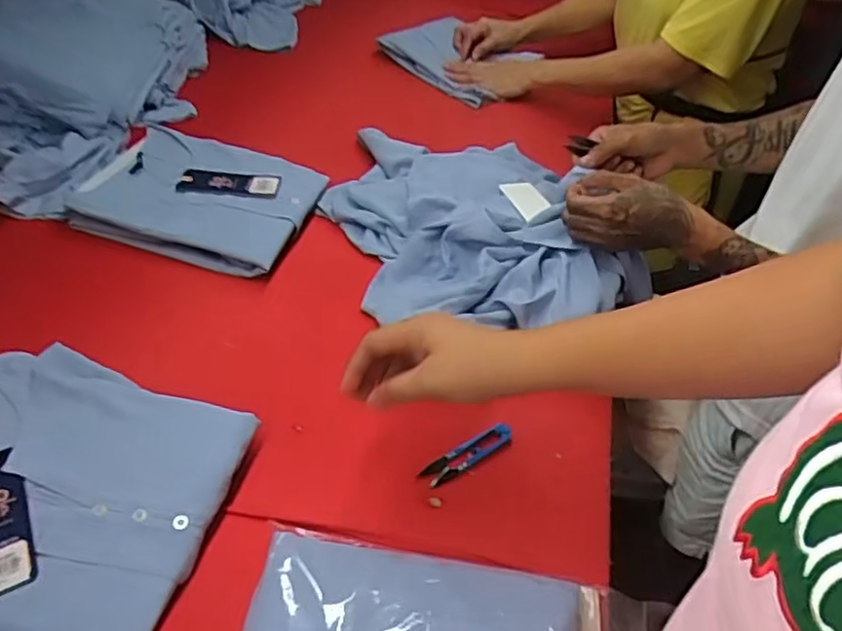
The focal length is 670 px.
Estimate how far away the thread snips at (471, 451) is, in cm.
62.3
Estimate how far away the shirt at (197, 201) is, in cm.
82.5
